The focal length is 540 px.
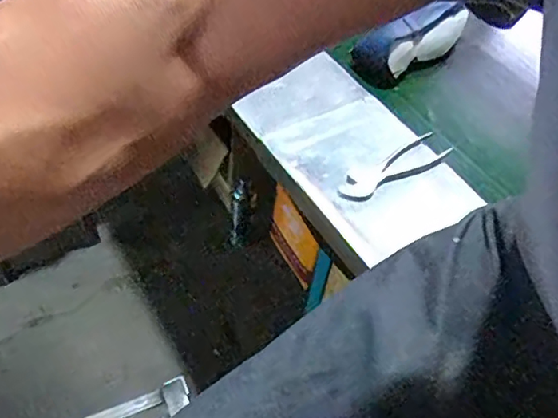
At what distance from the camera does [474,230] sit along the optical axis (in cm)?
53.8

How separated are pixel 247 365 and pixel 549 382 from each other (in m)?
0.266

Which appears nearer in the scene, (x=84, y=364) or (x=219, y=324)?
(x=84, y=364)

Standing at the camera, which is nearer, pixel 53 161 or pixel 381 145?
pixel 53 161

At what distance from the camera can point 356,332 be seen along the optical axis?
19.59 inches

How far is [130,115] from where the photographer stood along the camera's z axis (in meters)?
0.216

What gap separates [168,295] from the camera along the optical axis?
4.345 feet

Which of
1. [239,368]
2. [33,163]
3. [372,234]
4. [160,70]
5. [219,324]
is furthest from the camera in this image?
[219,324]

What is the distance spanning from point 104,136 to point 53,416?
113.3 cm

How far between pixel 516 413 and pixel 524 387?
0.024 m

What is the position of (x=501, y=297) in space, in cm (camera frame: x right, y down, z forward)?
(20.4, 8.2, 49.8)

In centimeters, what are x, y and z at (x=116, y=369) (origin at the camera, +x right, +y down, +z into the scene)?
(-37.6, 37.2, 125.3)

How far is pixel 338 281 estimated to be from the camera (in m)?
1.171

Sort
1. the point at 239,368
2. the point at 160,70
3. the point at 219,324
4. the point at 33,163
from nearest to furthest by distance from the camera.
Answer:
1. the point at 33,163
2. the point at 160,70
3. the point at 239,368
4. the point at 219,324

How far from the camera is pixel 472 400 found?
0.464 m

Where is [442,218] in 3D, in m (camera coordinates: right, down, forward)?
(0.244, 0.014, 0.809)

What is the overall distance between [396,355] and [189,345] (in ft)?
3.136

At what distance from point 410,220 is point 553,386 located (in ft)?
1.223

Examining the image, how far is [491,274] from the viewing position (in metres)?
0.508

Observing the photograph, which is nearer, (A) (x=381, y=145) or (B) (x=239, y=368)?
(B) (x=239, y=368)

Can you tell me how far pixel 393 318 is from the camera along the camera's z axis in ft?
1.638

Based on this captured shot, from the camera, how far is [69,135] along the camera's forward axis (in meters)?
0.201

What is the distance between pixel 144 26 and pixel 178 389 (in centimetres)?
91.8
